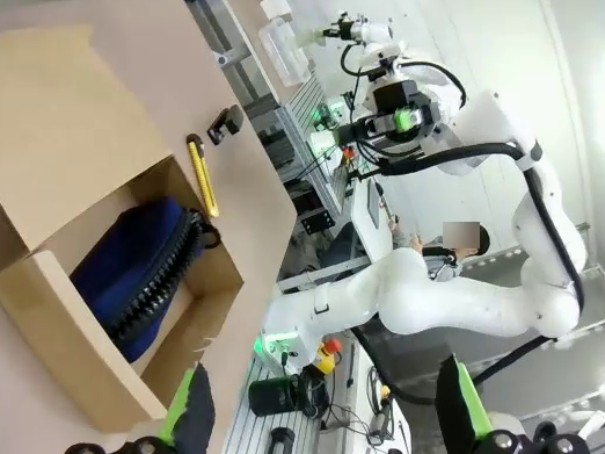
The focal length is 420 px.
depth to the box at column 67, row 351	11.4 inches
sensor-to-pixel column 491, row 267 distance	143.4 inches
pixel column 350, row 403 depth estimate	42.4 inches
